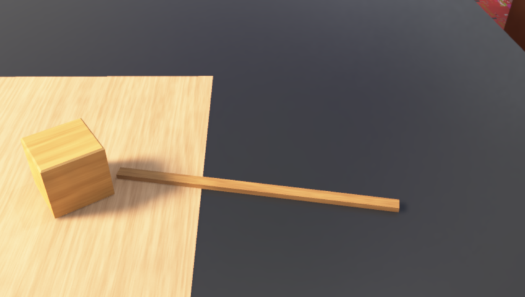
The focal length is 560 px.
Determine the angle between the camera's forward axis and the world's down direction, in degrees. 51°
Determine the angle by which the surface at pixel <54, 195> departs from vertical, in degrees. 0°
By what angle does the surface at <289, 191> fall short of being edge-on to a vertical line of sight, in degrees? 89°
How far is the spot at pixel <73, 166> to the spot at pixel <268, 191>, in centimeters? 14cm
